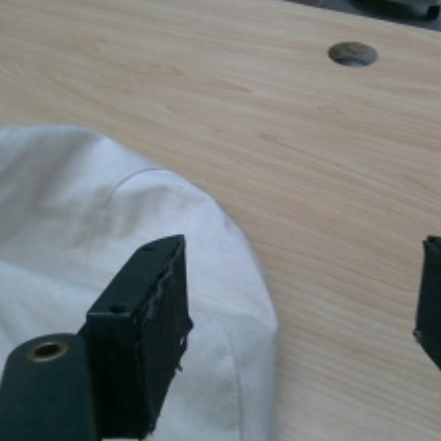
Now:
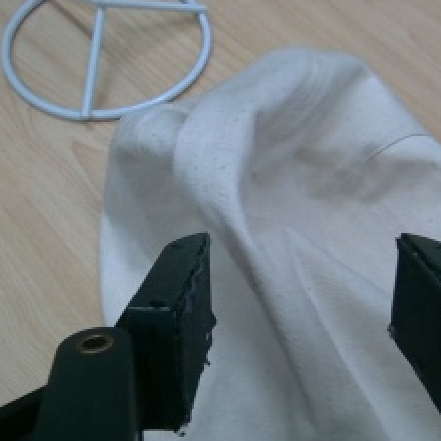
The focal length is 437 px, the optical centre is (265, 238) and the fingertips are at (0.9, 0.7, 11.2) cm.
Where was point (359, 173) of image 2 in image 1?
[104, 213]
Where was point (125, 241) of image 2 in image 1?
out of view
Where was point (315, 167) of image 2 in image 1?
[62, 219]
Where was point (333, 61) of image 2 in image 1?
[34, 128]
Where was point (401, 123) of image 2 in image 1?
[131, 164]
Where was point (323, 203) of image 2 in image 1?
[84, 249]
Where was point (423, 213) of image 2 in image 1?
[172, 228]
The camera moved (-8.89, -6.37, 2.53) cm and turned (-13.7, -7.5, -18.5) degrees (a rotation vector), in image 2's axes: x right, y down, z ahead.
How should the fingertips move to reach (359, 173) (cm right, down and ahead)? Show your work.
In image 1: (104, 213)
Lens distortion: small
With the camera's turn undone = (104, 213) rotated by (13.7, 7.5, 18.5) degrees = (192, 67)
Parallax in x = 192 - 359 = -167 px
Pixels from centre = 192 - 265 = -73 px
Depth = (focal length · move right - pixels from centre · move ahead) / parallax = (437 · (-8.89) - (-73) · 2.53) / (-167) = (-3884.93 - (-184.69)) / (-167) = -3700.24 / (-167) = 22.2 cm
Right of the camera = (x - centre x) · depth / focal length = (359 - 265) · 22.2 / 437 = 4.8 cm
Down from the camera = (y - centre y) · depth / focal length = (173 - 238) · 22.2 / 437 = -3.3 cm
From the fingertips = (right, down, depth) - fingertips = (4.8, -3.3, 22.2) - (0.9, 0.7, 11.2) = (3.9, -4.0, 11.0) cm
If I closed now, would that point be between the fingertips? no
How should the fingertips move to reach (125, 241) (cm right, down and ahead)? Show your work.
In image 1: out of view, so can't triangulate
Estimated depth ≈ 21.6 cm
Right of the camera = (x - centre x) · depth / focal length = (125 - 265) · 21.6 / 437 = -6.9 cm
Down from the camera = (y - centre y) · depth / focal length = (241 - 238) · 21.6 / 437 = 0.1 cm
From the fingertips = (right, down, depth) - fingertips = (-6.9, 0.1, 21.6) - (0.9, 0.7, 11.2) = (-7.8, -0.6, 10.4) cm
If I closed now, would that point be between the fingertips? no
